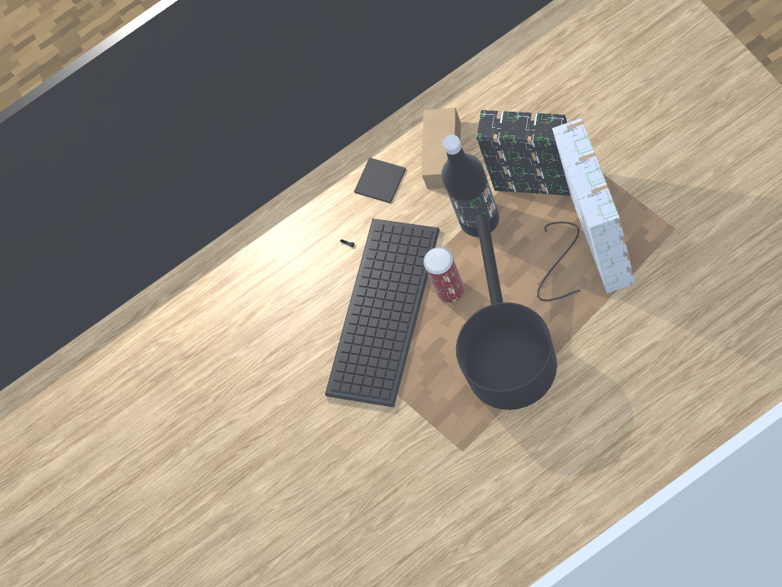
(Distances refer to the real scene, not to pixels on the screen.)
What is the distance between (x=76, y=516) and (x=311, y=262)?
63.8 cm

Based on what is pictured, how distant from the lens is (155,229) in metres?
4.241

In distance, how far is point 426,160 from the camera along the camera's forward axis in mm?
3975

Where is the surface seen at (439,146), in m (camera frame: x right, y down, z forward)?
(0.090, -0.274, 3.982)

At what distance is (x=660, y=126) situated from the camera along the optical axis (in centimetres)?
397.2

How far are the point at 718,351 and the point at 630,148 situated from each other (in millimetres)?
442

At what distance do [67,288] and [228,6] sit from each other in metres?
0.719

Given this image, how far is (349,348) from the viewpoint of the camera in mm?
3894

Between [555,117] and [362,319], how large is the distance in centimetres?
51.4

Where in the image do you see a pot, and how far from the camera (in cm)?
(505,344), 384.9 cm

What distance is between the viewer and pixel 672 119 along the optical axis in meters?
3.973

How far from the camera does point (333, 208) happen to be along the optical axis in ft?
13.253

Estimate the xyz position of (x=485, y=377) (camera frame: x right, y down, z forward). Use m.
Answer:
(0.170, 0.150, 3.830)

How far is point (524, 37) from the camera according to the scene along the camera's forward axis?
13.481ft

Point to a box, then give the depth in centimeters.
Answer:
[432, 143], 398.7 centimeters

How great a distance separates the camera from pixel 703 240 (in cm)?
386.0
